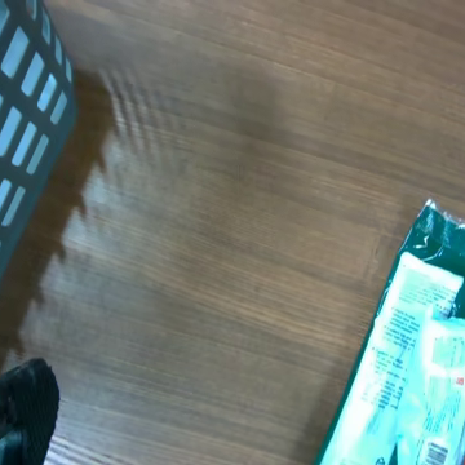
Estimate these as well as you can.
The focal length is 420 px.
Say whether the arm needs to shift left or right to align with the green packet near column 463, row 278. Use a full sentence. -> Horizontally, the green packet near column 463, row 278 is offset from the gripper to the right.
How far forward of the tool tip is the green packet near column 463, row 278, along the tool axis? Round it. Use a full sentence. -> Only counting the approach direction, the green packet near column 463, row 278 is forward of the fingertip plane by 21 cm.
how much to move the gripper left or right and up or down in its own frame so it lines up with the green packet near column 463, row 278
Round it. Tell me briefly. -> Move 14 cm right and 10 cm down.
